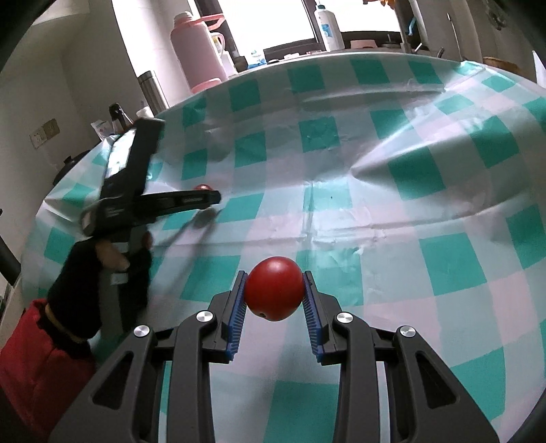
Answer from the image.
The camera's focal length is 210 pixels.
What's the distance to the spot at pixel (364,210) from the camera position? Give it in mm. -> 204 millimeters.
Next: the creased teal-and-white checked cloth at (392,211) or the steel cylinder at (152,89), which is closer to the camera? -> The creased teal-and-white checked cloth.
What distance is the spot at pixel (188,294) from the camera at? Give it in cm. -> 18.8 centimeters.
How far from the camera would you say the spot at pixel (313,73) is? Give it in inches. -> 11.1 inches.
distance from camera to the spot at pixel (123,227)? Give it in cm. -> 14.1 centimeters.
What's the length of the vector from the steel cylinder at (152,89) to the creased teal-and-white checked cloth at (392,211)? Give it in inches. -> 29.5 inches.
